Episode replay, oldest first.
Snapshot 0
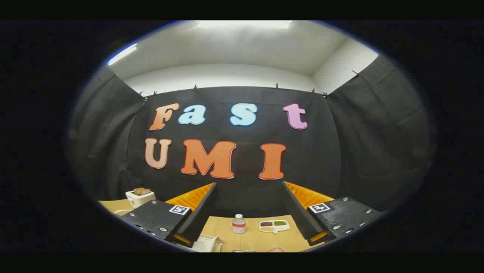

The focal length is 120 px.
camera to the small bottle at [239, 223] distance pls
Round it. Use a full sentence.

The small bottle at [239, 223] has a depth from the camera of 40 cm.

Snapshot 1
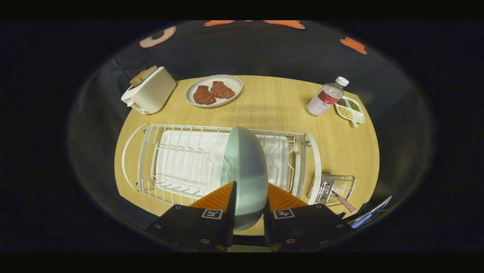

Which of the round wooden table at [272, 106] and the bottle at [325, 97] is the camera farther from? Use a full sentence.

Of the two, the round wooden table at [272, 106] and the bottle at [325, 97], the farther is the round wooden table.

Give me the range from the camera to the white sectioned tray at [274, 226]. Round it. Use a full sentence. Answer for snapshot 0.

The distance from the camera to the white sectioned tray at [274, 226] is 46 cm.

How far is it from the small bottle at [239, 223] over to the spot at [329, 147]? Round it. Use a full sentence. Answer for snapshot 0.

Measured in 3D, the distance from the small bottle at [239, 223] to the spot at [329, 147] is 79 cm.

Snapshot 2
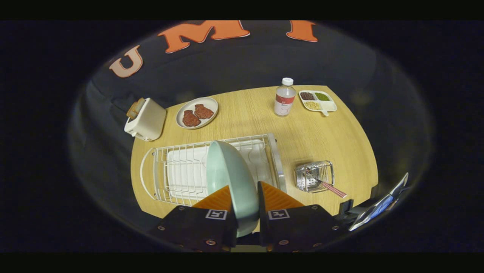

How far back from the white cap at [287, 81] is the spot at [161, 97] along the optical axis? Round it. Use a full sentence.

The range offset of the spot at [161, 97] beyond the white cap at [287, 81] is 23 cm.

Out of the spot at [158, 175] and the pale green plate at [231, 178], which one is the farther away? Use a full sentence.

Of the spot at [158, 175] and the pale green plate at [231, 178], the more remote from the camera is the spot at [158, 175].

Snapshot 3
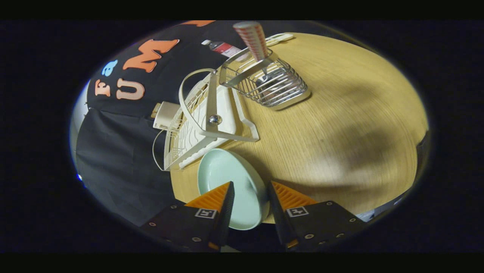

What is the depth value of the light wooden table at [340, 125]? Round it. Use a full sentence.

Relative to the camera, the light wooden table at [340, 125] sits at a depth of 11 cm.

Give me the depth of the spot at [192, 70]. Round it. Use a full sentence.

The spot at [192, 70] has a depth from the camera of 54 cm.

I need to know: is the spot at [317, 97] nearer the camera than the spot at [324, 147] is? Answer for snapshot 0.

no

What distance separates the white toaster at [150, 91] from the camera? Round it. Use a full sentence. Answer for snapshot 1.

Looking through the camera, the white toaster at [150, 91] is about 28 cm away.

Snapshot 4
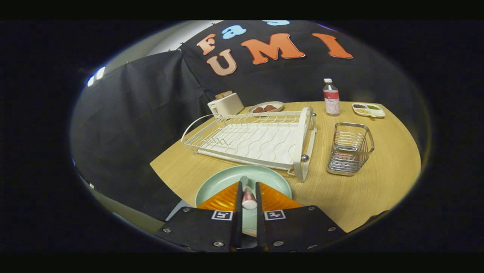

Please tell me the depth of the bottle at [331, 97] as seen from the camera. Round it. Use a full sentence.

In camera coordinates, the bottle at [331, 97] has a depth of 34 cm.

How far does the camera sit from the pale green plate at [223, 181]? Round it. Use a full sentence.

The camera is separated from the pale green plate at [223, 181] by 30 cm.

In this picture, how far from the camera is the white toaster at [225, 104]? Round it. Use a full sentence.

As far as I can tell, the white toaster at [225, 104] is 66 cm from the camera.

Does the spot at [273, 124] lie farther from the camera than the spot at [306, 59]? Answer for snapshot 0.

no

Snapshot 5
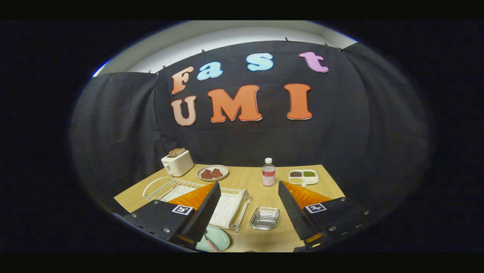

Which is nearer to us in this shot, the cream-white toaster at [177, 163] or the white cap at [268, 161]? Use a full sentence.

Of the cream-white toaster at [177, 163] and the white cap at [268, 161], nearest the camera position is the white cap.

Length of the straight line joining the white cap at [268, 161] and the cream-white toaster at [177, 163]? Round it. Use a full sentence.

The white cap at [268, 161] and the cream-white toaster at [177, 163] are 53 cm apart.

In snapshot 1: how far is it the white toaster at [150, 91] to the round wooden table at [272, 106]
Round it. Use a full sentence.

The white toaster at [150, 91] and the round wooden table at [272, 106] are 40 cm apart.

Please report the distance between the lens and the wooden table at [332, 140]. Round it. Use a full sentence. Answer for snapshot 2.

Measured from the camera, the wooden table at [332, 140] is 37 cm away.

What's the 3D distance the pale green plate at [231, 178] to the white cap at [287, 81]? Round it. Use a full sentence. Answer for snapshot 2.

Between the pale green plate at [231, 178] and the white cap at [287, 81], the distance is 31 cm.

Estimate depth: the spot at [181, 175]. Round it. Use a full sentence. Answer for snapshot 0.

The distance between the lens and the spot at [181, 175] is 67 cm.

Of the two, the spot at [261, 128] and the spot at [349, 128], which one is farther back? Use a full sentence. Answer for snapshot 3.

Out of the spot at [261, 128] and the spot at [349, 128], the one further from the camera is the spot at [261, 128].

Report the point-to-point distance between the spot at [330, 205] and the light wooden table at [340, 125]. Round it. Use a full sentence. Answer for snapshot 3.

From the spot at [330, 205] to the light wooden table at [340, 125] it is 10 cm.

